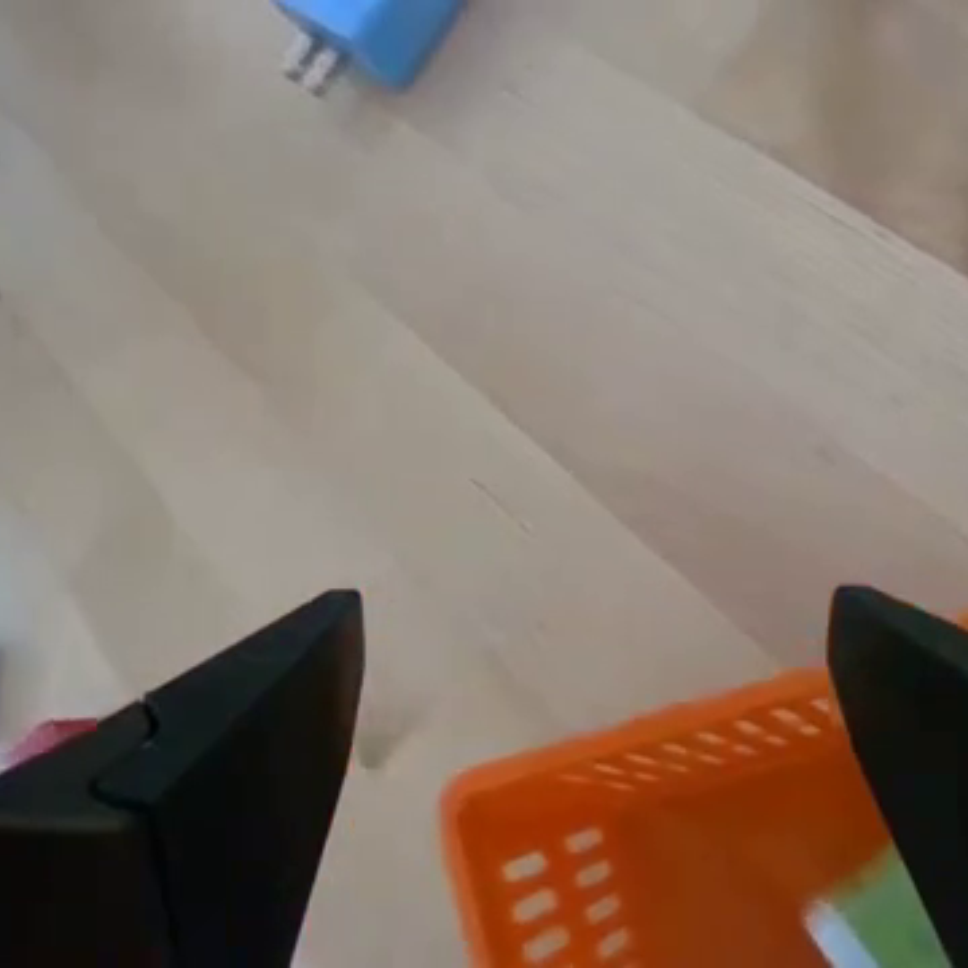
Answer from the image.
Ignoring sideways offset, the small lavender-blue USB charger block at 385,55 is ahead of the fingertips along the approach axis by 19.1 cm.
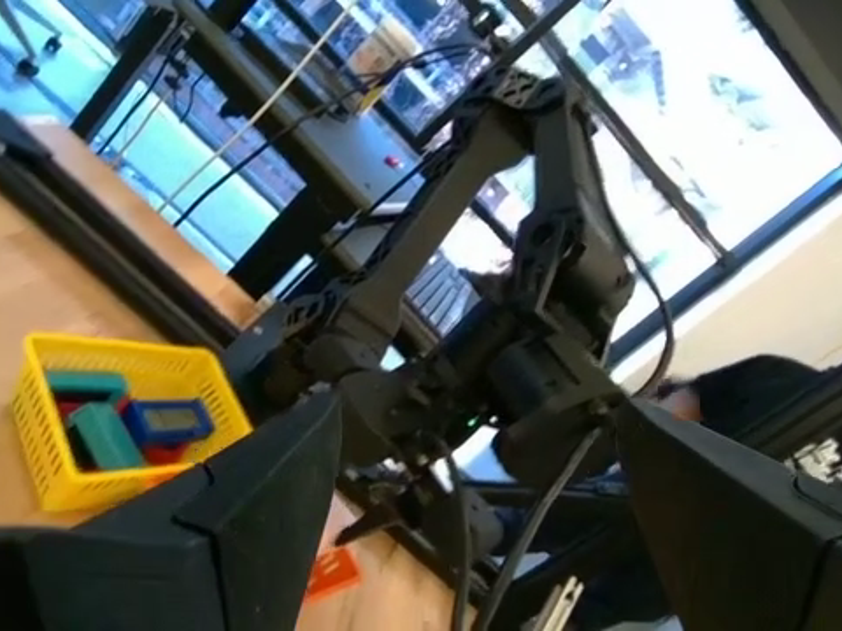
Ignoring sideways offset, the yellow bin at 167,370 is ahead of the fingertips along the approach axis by 32.5 cm.
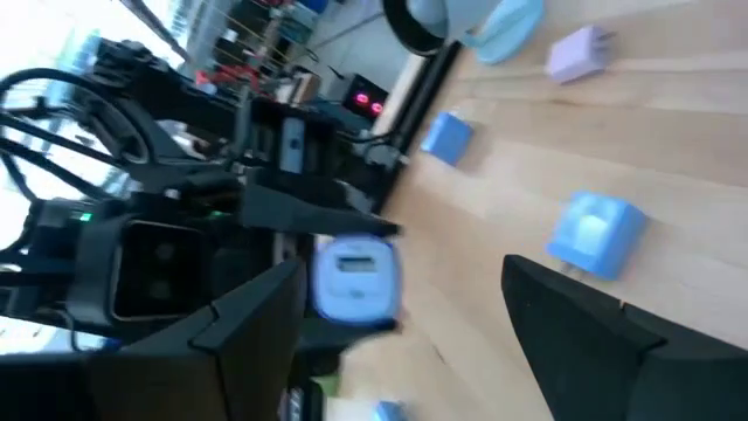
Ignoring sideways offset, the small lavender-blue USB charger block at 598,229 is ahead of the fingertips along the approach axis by 15.4 cm.
